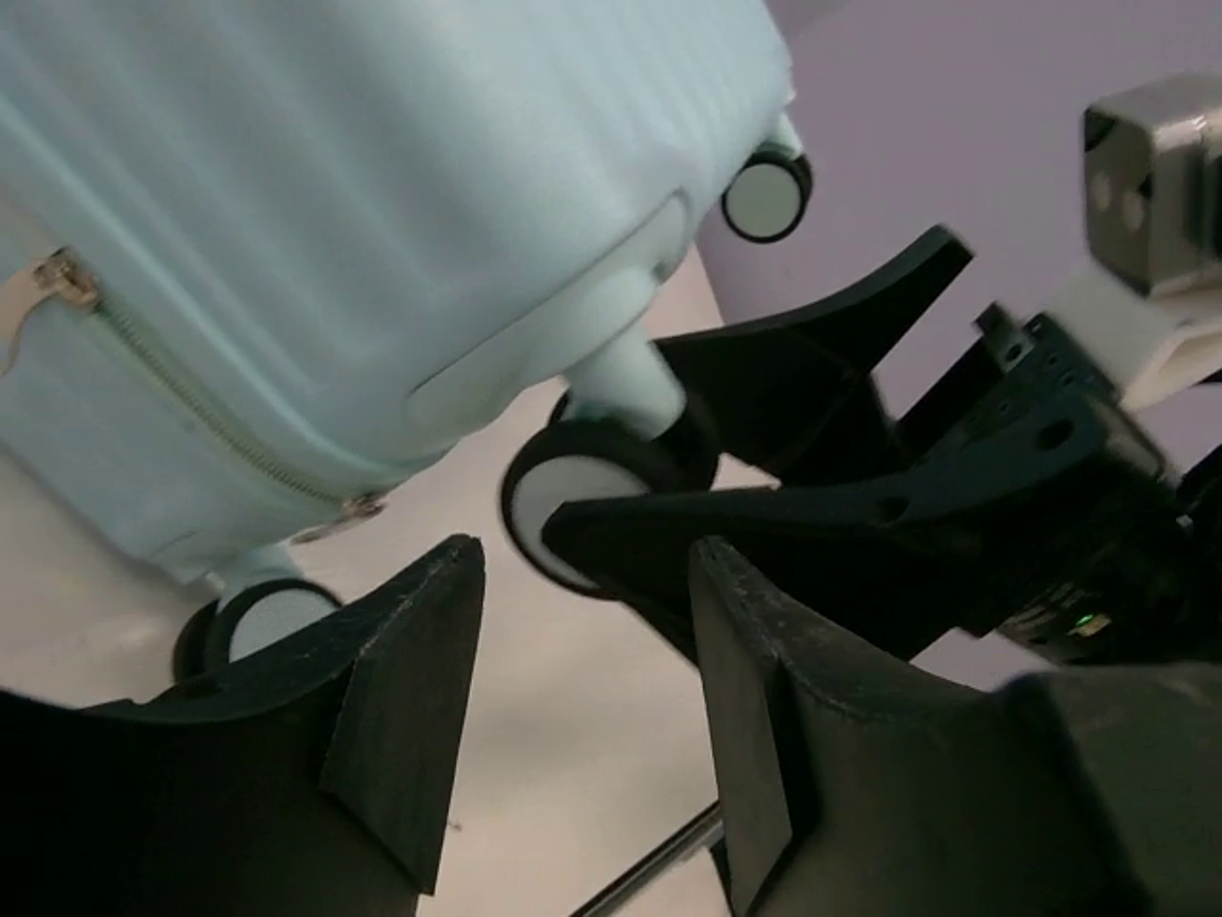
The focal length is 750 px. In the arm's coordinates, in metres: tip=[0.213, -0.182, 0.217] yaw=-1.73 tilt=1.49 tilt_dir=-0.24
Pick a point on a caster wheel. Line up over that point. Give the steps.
Caster wheel: pixel (579, 459)
Where the gripper would land: (154, 723)
Offset right in the picture ≈ 0.020 m
Offset up in the picture ≈ 0.043 m
Picture right, in the arm's axes = (cos(yaw), sin(yaw)) = (cos(-1.73), sin(-1.73)) = (-0.159, -0.987)
Picture up, in the arm's axes = (-sin(yaw), cos(yaw)) = (0.987, -0.159)
Move = offset right × picture right + offset up × picture up = 0.020 × (-0.159, -0.987) + 0.043 × (0.987, -0.159) = (0.039, -0.027) m
Goal = tip + move = (0.213, -0.182) + (0.039, -0.027) = (0.252, -0.209) m
Length of the move = √(0.039² + (-0.027)²) = 0.047 m
Lined up to begin with (within 0.02 m)? 0.047 ≥ 0.02, so no
